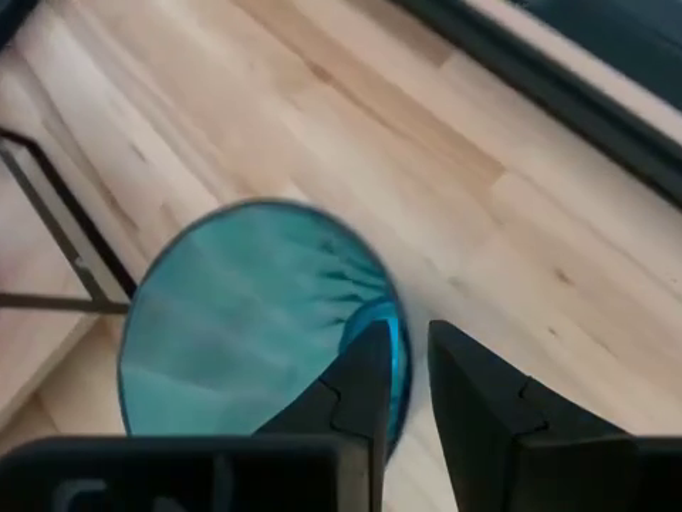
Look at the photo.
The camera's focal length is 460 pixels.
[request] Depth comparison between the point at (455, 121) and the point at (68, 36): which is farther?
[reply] point at (68, 36)
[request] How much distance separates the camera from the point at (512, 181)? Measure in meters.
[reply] 0.267
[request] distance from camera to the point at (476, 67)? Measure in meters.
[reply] 0.288
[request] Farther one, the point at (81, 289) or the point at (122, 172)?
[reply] point at (122, 172)
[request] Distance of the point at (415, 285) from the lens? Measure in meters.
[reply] 0.278
